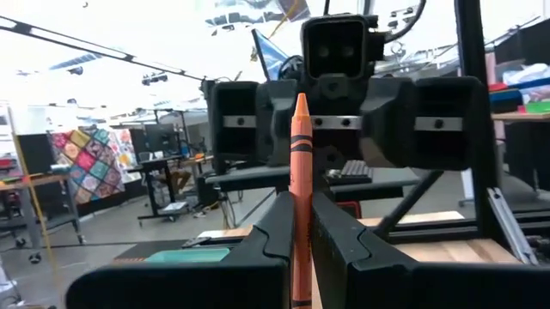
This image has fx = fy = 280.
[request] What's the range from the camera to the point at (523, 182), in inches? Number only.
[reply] 126.2
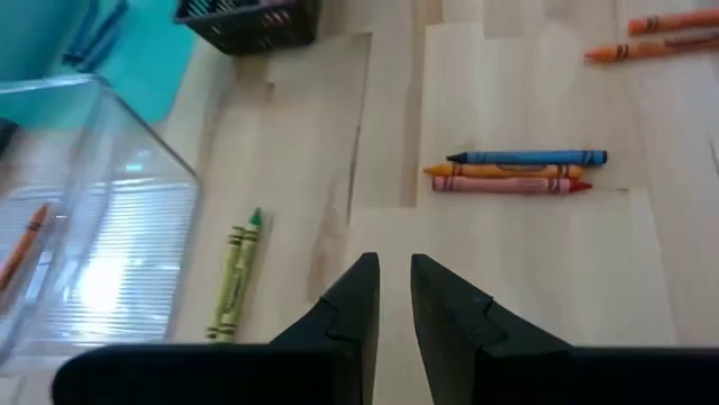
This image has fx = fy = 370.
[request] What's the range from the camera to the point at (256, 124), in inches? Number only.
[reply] 11.4
